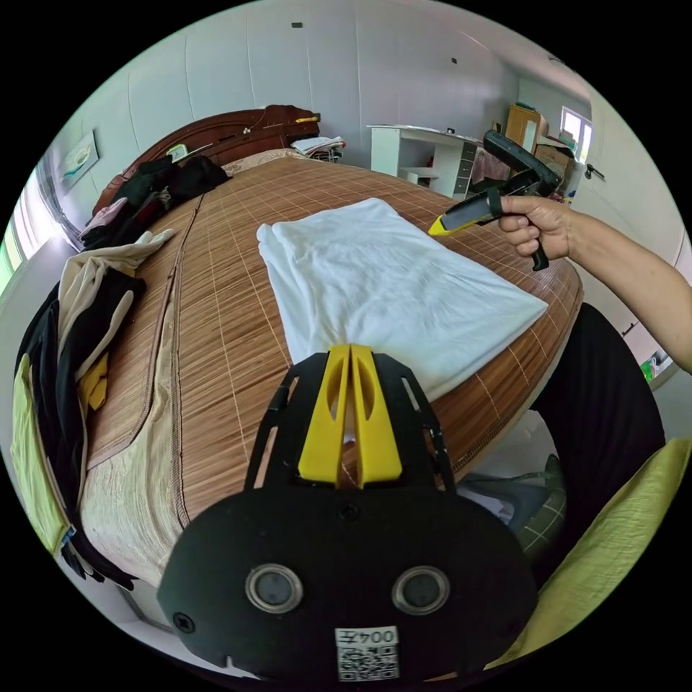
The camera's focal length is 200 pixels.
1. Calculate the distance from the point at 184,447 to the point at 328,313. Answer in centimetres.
18.3cm
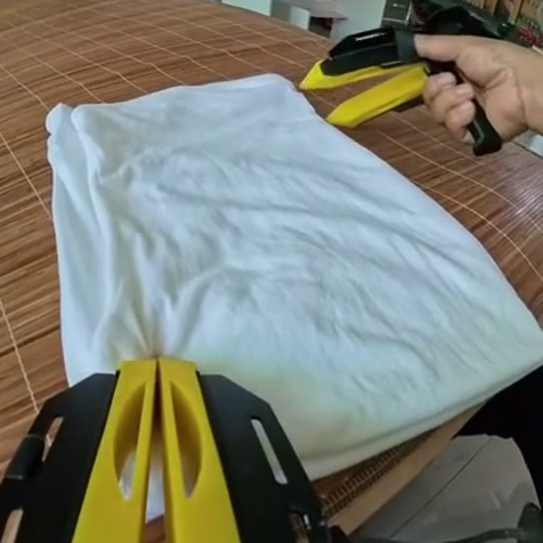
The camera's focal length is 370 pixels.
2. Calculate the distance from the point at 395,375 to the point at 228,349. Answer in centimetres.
8.6cm
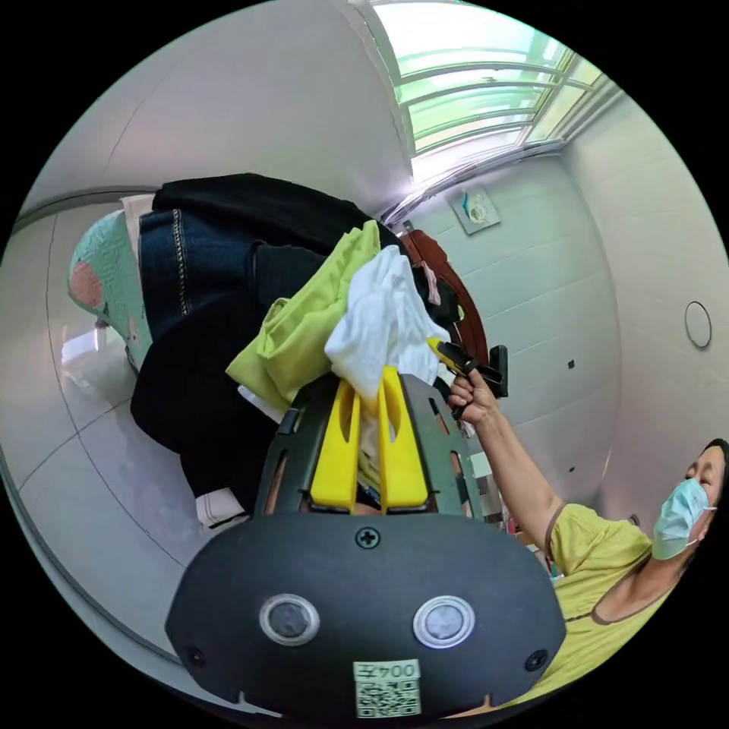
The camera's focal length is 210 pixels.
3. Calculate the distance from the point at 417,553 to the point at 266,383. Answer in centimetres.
9.1cm
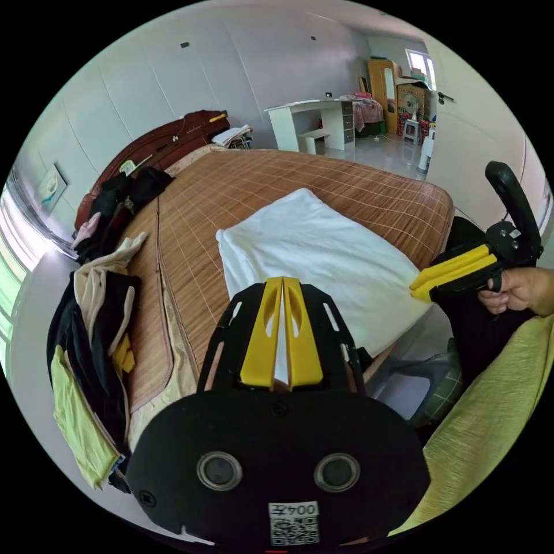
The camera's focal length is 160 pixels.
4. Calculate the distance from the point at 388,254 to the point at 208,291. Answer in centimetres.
32.6cm
